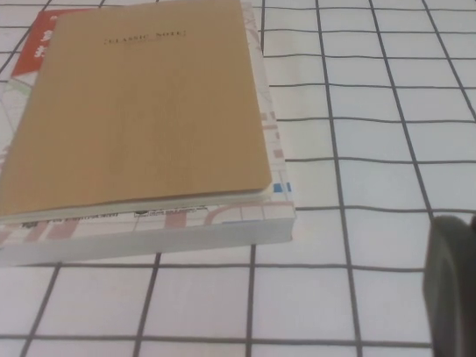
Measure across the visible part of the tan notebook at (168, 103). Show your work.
Actual span ≈ 13.9 cm
Opposite edges: (22, 117), (255, 96)
Span in the image = √((255 − 22)² + (117 − 96)²) = 234 px
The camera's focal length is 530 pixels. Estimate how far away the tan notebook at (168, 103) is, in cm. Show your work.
Distance from the camera = focal length × actual span ÷ span in the image = 530 × 13.9 ÷ 234 = 31.5 cm
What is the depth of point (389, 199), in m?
0.299
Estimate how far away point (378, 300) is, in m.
0.250
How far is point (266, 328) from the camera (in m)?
0.240
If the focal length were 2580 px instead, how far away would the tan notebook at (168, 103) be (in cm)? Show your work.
Distance from the camera = focal length × actual span ÷ span in the image = 2580 × 13.9 ÷ 234 = 153.3 cm
